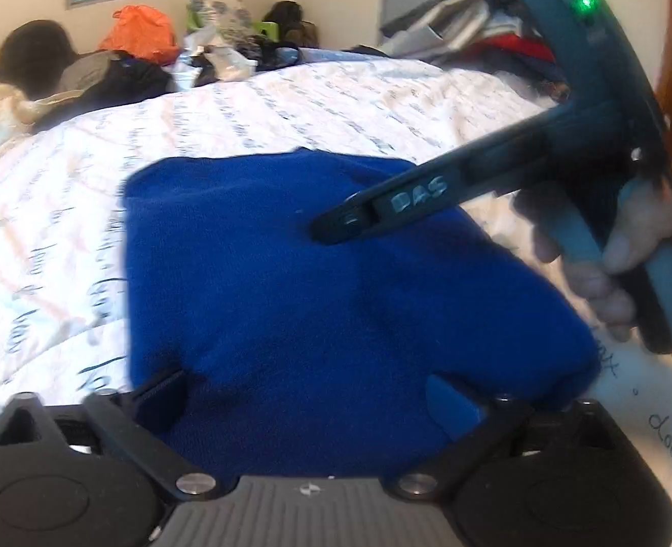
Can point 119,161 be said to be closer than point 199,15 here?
Yes

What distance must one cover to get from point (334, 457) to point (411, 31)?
186.4 cm

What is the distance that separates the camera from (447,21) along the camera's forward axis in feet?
4.416

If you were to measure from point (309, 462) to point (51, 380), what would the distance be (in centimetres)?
13.7

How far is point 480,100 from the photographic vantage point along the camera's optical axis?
2.032 ft

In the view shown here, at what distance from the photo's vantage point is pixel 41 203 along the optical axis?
0.282 metres

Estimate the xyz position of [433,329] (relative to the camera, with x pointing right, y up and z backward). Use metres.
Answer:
(0.041, -0.023, -0.152)

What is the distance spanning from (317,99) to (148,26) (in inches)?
46.38

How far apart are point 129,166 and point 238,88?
13.41 inches

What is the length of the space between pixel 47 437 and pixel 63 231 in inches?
9.86

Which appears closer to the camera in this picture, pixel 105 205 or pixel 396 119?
pixel 105 205

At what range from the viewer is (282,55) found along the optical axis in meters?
0.945

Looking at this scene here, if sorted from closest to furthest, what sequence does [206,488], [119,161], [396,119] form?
[206,488]
[119,161]
[396,119]

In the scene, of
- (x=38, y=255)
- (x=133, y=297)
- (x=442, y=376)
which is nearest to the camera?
(x=442, y=376)

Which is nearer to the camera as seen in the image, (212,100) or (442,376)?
(442,376)

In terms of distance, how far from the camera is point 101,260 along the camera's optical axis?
0.214 metres

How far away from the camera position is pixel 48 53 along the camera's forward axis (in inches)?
23.88

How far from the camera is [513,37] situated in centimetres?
130.5

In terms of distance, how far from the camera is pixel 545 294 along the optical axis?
0.164 meters

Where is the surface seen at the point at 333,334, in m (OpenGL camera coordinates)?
(-0.001, -0.024, -0.147)

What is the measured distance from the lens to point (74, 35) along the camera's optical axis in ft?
4.595

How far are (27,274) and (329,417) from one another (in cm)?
23.4

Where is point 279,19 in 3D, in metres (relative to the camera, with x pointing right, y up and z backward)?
(-0.378, 1.885, -2.311)
